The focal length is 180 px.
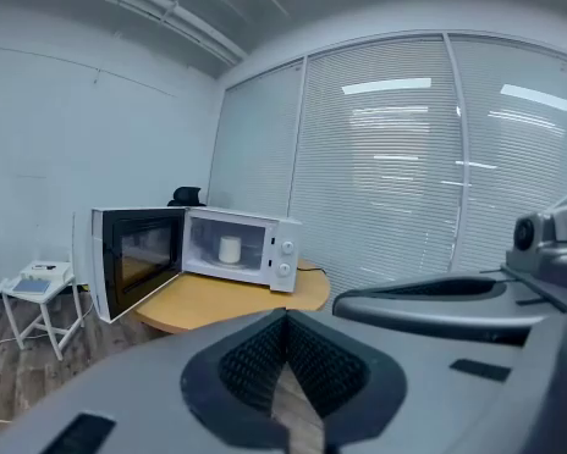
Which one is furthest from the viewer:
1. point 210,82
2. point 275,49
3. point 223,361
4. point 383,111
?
point 210,82

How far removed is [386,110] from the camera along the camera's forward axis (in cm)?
95.8

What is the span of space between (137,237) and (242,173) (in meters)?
1.447

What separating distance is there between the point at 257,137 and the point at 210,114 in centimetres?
104.4

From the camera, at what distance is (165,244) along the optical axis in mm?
549

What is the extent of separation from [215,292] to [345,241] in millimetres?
858

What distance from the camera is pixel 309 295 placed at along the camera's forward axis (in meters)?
0.669

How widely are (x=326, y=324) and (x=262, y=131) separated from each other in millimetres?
1779

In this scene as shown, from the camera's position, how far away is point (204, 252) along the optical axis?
80.4 cm

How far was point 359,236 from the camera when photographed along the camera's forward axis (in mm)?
1105

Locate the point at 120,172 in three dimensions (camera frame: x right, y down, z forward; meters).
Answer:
(-1.651, -0.527, 1.462)

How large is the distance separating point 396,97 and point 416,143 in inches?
13.75

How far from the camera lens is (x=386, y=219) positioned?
1008 mm

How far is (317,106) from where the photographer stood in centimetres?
124.1

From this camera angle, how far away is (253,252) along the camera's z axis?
0.734 metres

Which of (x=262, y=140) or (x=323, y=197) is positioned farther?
(x=262, y=140)

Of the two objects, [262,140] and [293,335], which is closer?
[293,335]

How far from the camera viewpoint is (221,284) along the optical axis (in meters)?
0.647

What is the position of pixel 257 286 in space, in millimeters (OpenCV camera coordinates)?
(-101, 228, 691)

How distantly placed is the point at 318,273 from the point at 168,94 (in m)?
2.458

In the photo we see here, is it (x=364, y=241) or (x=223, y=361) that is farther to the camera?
(x=364, y=241)

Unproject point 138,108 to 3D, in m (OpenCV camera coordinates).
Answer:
(-1.553, -1.247, 1.440)

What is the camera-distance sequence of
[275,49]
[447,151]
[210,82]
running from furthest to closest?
1. [210,82]
2. [275,49]
3. [447,151]
